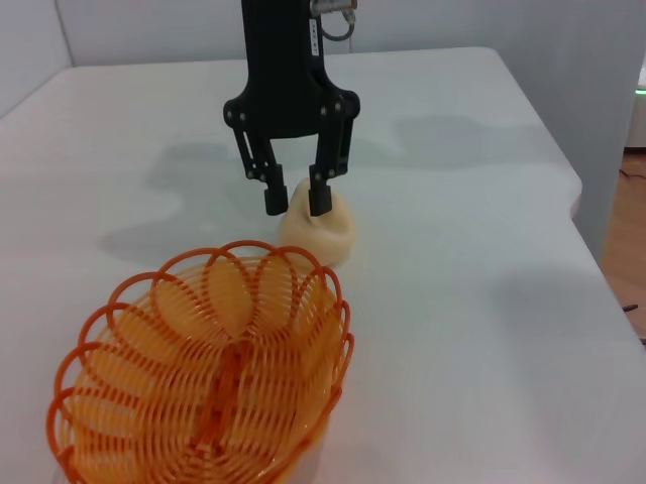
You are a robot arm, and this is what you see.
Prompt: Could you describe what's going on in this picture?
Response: A black two-fingered gripper reaches down over a white surface towards a rounded, cream-coloured object with a dip in its middle. In the foreground sits an empty orange woven basket with a looped rim.

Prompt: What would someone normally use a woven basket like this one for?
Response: It is normally used for holding or serving things such as bread or fruit.

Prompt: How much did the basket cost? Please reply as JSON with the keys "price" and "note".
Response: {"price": null, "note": "The photo doesn't show what the basket cost, so I can't tell."}

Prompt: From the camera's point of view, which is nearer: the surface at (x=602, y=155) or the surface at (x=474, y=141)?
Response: surface at (x=474, y=141)

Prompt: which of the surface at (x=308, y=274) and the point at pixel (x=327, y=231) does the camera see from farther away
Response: point at pixel (x=327, y=231)

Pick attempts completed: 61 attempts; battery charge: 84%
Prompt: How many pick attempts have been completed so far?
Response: So far, 61 attempts have been completed.

